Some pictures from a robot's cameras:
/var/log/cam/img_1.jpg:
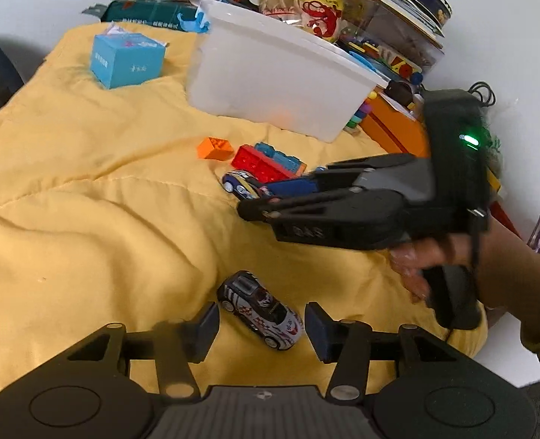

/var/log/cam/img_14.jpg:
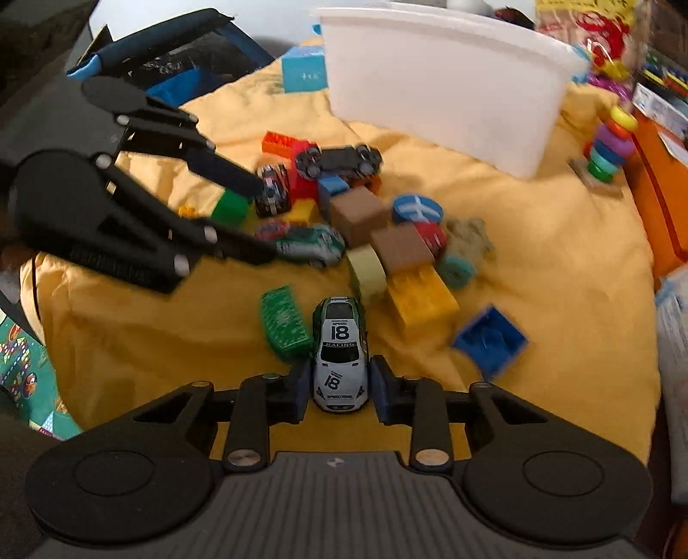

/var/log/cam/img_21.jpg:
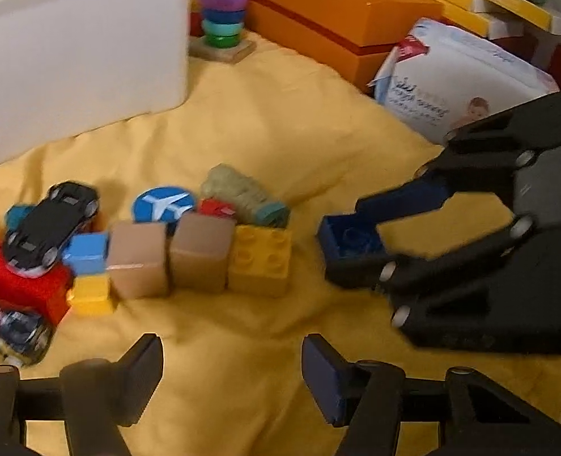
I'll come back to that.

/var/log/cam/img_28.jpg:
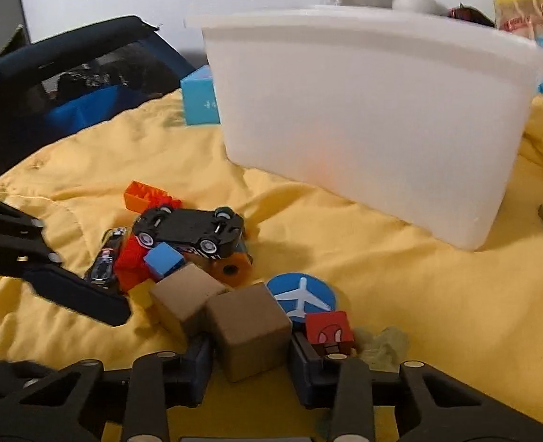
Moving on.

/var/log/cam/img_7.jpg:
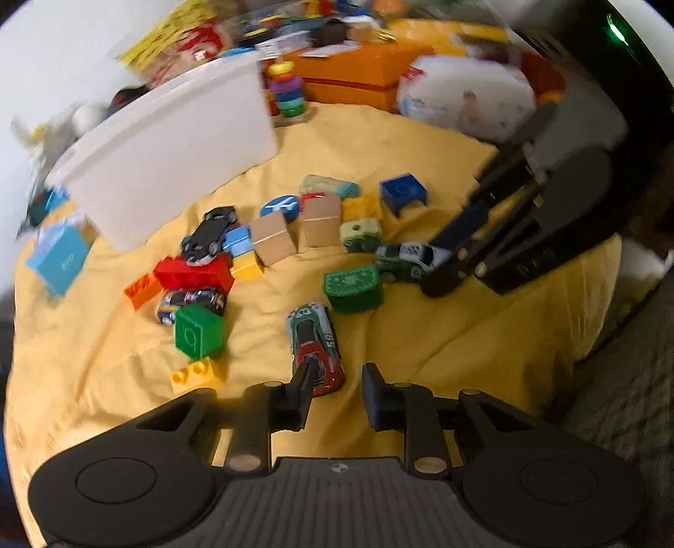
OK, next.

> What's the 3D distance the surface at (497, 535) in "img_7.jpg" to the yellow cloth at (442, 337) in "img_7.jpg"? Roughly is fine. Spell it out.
six inches
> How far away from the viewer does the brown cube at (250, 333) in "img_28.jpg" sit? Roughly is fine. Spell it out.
five inches
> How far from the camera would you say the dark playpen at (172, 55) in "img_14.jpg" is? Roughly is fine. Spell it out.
thirty-one inches
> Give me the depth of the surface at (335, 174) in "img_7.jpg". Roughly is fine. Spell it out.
twelve inches
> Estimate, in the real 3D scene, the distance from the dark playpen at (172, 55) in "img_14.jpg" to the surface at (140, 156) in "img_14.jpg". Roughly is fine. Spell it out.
thirty-four inches
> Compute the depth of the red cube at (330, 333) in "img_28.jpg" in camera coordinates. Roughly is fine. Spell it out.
six inches
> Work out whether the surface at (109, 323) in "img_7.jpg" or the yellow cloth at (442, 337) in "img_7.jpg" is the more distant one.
the surface at (109, 323) in "img_7.jpg"
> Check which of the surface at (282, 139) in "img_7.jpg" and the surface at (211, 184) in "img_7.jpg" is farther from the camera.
the surface at (282, 139) in "img_7.jpg"
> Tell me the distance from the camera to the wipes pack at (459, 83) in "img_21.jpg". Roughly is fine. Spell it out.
twelve inches
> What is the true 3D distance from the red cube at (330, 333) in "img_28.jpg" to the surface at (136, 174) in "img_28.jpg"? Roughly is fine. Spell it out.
nine inches
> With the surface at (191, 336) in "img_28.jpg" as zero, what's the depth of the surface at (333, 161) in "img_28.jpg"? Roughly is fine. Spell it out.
four inches
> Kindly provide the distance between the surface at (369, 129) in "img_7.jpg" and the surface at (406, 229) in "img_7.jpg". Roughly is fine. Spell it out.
seven inches
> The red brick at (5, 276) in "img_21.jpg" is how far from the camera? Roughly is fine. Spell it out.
seven inches
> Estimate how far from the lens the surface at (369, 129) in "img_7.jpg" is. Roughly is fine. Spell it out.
thirteen inches
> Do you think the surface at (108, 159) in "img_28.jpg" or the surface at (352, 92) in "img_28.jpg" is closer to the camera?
the surface at (352, 92) in "img_28.jpg"
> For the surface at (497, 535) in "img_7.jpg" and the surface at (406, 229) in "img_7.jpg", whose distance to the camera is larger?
the surface at (406, 229) in "img_7.jpg"
